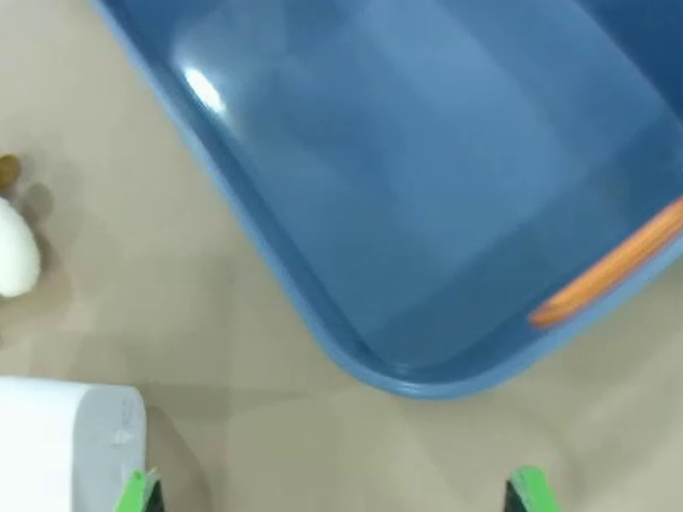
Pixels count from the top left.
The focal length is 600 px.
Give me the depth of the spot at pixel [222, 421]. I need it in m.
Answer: 0.250m
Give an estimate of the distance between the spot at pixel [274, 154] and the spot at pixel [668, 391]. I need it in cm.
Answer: 20.7cm
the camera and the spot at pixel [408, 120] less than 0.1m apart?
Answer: No
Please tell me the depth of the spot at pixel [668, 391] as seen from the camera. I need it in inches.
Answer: 9.4in
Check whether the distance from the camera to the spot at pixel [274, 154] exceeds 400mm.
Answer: No
